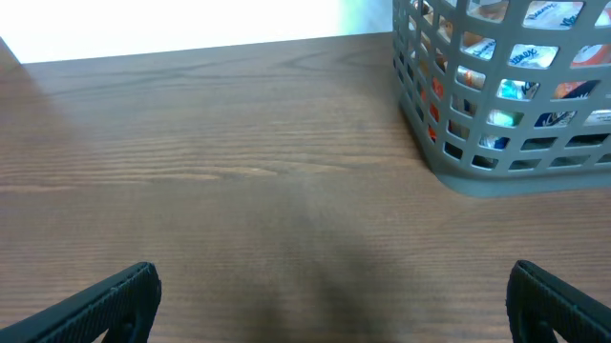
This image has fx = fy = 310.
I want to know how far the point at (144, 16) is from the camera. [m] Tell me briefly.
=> Depth: 0.548m.
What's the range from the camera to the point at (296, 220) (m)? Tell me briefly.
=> I'd say 0.283m.
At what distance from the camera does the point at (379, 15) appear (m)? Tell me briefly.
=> Roughly 0.556m from the viewpoint.
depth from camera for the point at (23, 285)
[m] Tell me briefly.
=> Around 0.256m.
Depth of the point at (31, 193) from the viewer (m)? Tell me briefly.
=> I'd estimate 0.333m.
